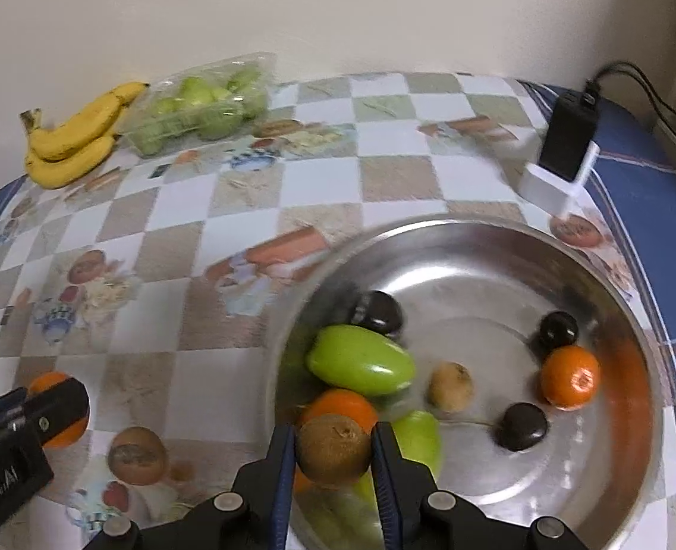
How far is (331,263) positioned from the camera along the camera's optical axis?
0.219m

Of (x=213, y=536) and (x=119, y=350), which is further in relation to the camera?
(x=119, y=350)

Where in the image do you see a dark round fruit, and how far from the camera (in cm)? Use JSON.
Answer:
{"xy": [558, 330], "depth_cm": 18.9}

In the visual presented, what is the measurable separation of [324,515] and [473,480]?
3.31 inches

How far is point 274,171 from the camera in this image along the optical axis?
327 millimetres

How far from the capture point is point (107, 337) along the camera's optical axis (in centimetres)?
24.8

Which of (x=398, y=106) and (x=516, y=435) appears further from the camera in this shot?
(x=398, y=106)

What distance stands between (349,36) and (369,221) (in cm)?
29.5

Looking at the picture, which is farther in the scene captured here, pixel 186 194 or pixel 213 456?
pixel 186 194

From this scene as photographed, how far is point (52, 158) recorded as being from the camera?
38.4 cm

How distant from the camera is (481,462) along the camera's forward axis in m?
0.171

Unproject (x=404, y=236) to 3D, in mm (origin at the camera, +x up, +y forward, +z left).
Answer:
(25, 229, -42)

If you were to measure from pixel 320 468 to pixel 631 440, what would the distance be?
188 millimetres

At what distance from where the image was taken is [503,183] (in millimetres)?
295

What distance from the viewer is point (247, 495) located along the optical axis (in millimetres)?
75

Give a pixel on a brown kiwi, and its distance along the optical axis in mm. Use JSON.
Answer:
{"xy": [334, 450], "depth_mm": 103}

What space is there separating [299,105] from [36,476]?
430 mm

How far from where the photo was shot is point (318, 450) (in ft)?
0.340

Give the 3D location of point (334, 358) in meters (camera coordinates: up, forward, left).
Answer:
(-0.043, 0.186, 0.002)
